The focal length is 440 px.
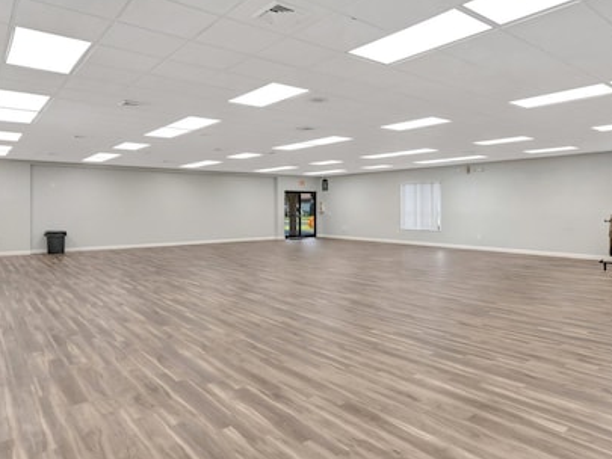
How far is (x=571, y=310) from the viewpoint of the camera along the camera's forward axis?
18.0 ft

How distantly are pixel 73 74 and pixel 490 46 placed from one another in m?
4.01

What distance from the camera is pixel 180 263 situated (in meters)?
10.8

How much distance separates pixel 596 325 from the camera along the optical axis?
476cm

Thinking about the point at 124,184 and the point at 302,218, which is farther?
the point at 302,218

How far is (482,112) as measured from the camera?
6036mm

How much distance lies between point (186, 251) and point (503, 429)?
12239 mm

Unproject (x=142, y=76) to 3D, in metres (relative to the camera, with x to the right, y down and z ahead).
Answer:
(-1.66, -1.58, 4.58)

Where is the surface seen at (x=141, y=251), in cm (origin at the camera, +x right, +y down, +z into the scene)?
(-499, 63, 1396)

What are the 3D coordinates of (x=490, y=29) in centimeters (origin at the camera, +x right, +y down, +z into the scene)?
(140, -152, 320)

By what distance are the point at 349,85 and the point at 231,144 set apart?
16.2 ft

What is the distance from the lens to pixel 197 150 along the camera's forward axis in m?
10.3

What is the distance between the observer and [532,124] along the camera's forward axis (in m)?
6.85

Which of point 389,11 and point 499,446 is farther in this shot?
point 389,11

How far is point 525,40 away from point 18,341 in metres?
5.33

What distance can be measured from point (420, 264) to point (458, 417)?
25.1 feet

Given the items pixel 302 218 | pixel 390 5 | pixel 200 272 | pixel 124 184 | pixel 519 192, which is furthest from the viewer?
pixel 302 218

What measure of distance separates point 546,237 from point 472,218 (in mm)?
2321

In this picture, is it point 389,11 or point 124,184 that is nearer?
point 389,11

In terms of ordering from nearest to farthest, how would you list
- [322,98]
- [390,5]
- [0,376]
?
[390,5] → [0,376] → [322,98]

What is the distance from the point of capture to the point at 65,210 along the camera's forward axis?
45.9 ft

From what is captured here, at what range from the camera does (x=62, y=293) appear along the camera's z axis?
705 centimetres

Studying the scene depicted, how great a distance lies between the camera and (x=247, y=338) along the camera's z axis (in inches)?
177
